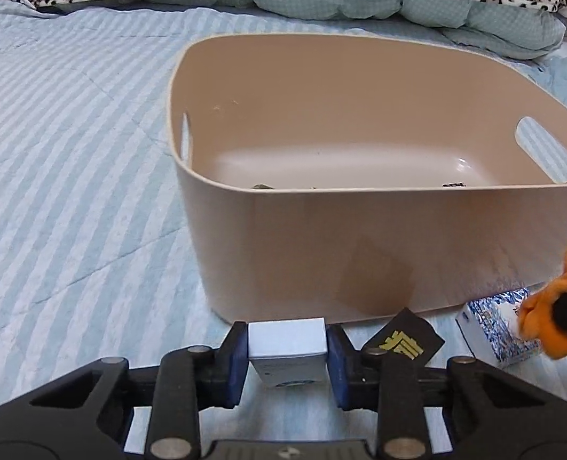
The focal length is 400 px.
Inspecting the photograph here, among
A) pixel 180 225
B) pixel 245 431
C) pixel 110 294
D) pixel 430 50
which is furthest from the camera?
pixel 430 50

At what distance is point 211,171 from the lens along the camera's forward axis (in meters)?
0.332

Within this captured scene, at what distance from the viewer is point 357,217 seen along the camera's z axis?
159 millimetres

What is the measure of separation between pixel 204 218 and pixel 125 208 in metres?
0.156

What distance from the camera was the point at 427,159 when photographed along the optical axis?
1.249 ft

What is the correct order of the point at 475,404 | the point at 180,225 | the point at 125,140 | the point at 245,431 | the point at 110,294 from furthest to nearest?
1. the point at 125,140
2. the point at 180,225
3. the point at 110,294
4. the point at 245,431
5. the point at 475,404

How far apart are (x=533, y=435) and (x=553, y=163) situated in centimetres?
47.5

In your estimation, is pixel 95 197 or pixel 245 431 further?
pixel 95 197

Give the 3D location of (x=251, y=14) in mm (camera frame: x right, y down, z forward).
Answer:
(-62, -413, 682)

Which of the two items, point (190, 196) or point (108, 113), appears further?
point (108, 113)

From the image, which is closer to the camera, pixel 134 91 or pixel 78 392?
pixel 78 392

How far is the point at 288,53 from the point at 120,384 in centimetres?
28.2

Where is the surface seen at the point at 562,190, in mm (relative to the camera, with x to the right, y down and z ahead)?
(145, -21, 170)

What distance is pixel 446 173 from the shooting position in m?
0.371

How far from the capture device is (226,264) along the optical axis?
7.16 inches

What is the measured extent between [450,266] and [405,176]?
17.3 centimetres

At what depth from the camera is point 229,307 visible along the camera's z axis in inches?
8.37

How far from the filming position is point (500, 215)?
17.3 cm

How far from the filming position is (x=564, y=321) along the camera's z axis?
15.3 cm

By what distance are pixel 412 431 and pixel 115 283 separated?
226mm

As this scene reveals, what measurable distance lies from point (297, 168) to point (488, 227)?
0.199 metres

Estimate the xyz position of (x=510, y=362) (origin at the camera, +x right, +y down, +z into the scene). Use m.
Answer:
(0.146, 0.085, 0.217)

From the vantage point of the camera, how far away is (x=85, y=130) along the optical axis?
14.00 inches
